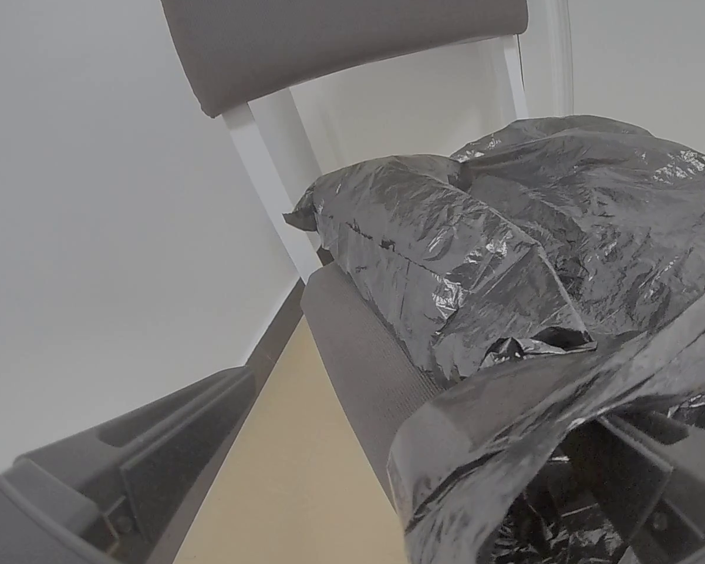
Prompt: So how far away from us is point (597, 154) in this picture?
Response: roughly 217 mm

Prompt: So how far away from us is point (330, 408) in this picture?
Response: roughly 673 mm

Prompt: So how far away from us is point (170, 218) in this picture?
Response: roughly 554 mm

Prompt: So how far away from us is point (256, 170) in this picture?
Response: roughly 255 mm

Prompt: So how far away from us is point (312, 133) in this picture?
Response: roughly 532 mm

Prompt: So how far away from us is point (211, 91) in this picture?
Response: roughly 194 mm

